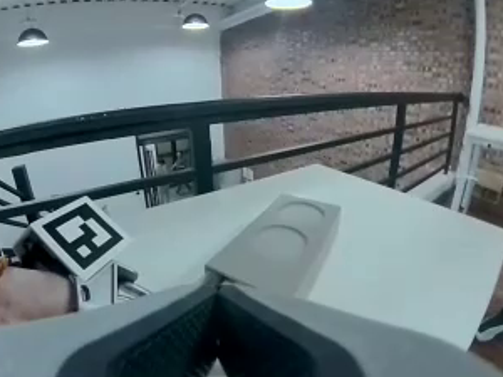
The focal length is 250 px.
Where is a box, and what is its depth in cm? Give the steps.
Location: (279, 238)
Endpoints: (247, 226), (322, 263)
Size in the image = sqrt((322 - 247)^2 + (263 - 226)^2) = 84 px
Real size ≈ 12.0 cm
Depth = focal length * real size / size in the image = 250 * 12.0 / 84 = 35.7 cm
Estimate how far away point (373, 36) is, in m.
2.90
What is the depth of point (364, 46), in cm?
304.5
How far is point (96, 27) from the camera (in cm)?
456.9
